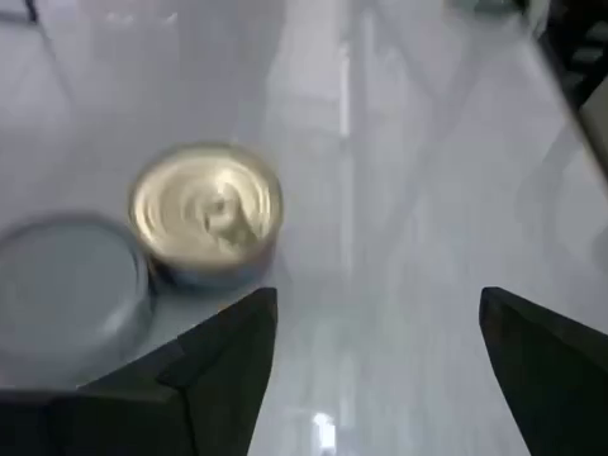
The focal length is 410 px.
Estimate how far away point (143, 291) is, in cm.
21.0
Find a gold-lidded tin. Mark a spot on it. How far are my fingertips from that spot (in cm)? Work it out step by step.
Where the fingertips would meet: pixel (381, 304), depth ≈ 11.0 cm
Gold-lidded tin: pixel (205, 210), depth ≈ 22.1 cm
Ahead = object depth - fingertip depth = 22.1 - 11.0 = 11.1 cm
Right of the fingertips ≈ -8.4 cm
Down from the fingertips ≈ -3.1 cm
Total distance = √(ahead² + right² + down²) = √(11.1² + (-8.4)² + (-3.1)²) = 14.3 cm
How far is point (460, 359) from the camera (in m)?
0.253
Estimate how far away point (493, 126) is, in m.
0.392
